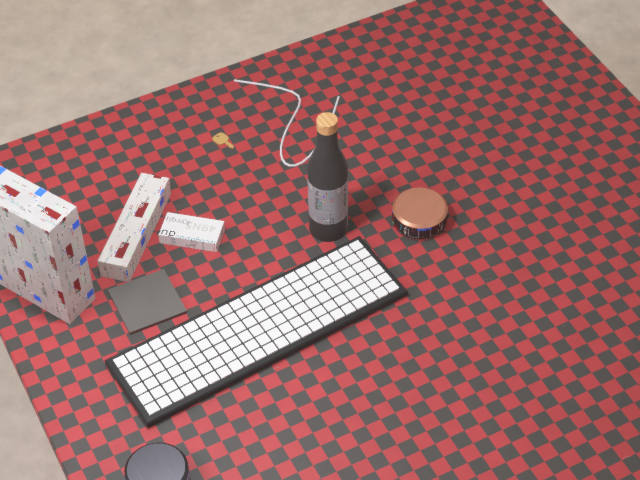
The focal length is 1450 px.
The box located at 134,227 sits 2.19 m from the camera.
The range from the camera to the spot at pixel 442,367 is 2.06 m.
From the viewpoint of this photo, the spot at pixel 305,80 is 2.45 m away.
